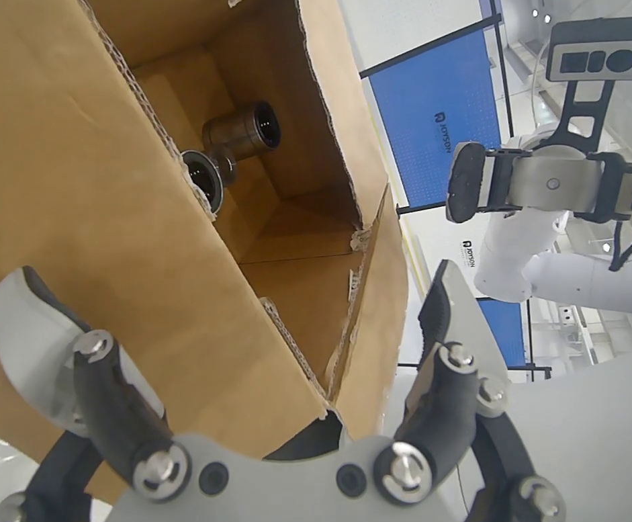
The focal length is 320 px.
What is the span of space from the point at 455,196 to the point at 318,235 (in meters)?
0.153

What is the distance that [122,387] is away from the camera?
0.069m

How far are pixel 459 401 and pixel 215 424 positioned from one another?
0.398 ft

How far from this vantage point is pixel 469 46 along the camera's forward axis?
2.483 metres

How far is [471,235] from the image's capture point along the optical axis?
11.861 feet

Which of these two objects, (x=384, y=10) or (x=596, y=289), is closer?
(x=596, y=289)

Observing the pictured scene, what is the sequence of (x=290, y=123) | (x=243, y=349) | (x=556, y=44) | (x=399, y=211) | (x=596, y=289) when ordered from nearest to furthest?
(x=243, y=349), (x=556, y=44), (x=290, y=123), (x=596, y=289), (x=399, y=211)

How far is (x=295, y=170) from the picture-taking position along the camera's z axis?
1.418ft

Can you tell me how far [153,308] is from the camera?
0.124m

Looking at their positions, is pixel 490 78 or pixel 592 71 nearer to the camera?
pixel 592 71

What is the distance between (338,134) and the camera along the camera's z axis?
10.85 inches

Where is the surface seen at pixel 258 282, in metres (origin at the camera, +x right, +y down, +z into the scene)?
(-0.057, 0.022, 0.320)

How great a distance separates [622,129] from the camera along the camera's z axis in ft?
19.565

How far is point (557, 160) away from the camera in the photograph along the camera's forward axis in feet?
0.813

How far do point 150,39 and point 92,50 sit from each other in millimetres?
162

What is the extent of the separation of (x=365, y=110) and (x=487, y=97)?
295.0 centimetres

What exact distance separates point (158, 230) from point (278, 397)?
0.334 feet

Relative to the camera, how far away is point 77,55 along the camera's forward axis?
3.43 inches

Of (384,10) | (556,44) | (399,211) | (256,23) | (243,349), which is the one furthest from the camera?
(399,211)

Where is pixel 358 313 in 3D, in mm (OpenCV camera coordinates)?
(32, 40, 249)

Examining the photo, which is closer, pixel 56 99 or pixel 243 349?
pixel 56 99

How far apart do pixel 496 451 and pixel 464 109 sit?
3274 mm

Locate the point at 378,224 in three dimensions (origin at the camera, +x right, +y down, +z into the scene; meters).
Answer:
(0.064, -0.038, 0.338)
